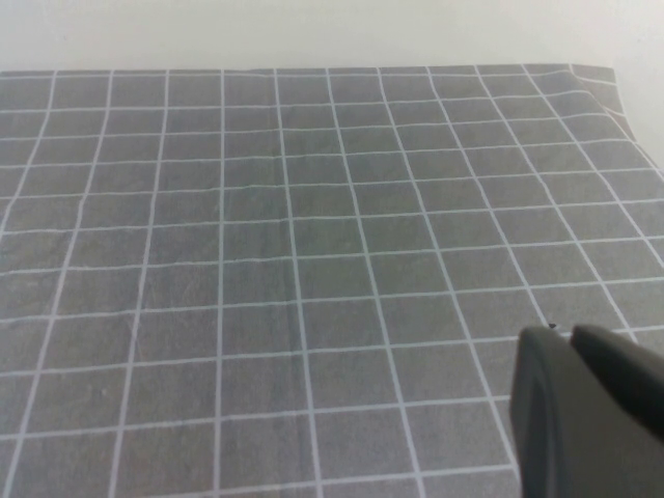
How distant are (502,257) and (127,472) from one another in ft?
0.790

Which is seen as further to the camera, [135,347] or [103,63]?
[103,63]

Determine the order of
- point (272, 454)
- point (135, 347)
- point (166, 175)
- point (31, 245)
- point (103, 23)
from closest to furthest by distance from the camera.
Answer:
point (272, 454), point (135, 347), point (31, 245), point (166, 175), point (103, 23)

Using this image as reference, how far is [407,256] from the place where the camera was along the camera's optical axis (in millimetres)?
376

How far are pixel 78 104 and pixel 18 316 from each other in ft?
0.754

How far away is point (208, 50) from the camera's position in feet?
1.778

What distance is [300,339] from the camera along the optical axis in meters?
0.322

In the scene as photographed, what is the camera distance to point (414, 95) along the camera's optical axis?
0.533 metres

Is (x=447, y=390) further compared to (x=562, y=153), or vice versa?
(x=562, y=153)

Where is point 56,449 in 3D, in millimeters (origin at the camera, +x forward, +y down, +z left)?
(267, 82, 113)

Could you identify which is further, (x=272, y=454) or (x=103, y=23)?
(x=103, y=23)

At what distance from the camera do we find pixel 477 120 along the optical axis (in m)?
0.507

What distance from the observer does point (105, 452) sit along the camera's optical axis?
10.50 inches

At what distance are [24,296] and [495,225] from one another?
0.281 metres

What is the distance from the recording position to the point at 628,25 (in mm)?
576

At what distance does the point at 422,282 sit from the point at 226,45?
30.3 centimetres

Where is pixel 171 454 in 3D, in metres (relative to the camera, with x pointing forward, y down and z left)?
(0.267, 0.084, 0.064)

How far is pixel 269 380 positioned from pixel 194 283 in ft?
0.264

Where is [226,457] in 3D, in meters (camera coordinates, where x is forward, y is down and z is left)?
(0.268, 0.086, 0.041)

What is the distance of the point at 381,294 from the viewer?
35.1 cm

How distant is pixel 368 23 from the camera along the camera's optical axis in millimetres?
547

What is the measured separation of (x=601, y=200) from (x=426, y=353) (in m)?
0.196

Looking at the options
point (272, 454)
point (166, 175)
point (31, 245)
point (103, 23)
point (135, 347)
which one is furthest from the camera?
point (103, 23)
